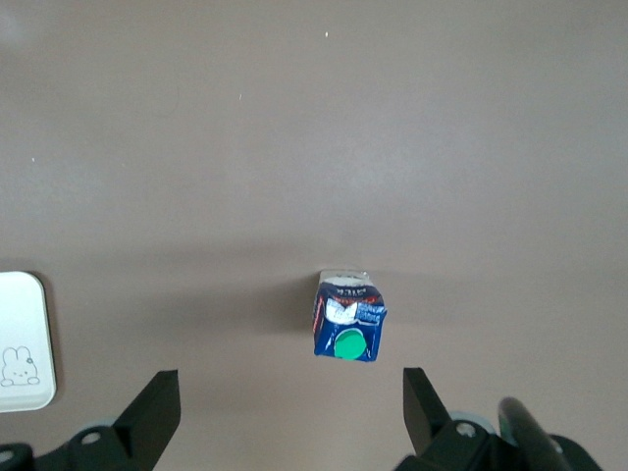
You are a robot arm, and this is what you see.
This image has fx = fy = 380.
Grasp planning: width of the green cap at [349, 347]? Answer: 3.4 cm.
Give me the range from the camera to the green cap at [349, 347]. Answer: 39.8 cm.
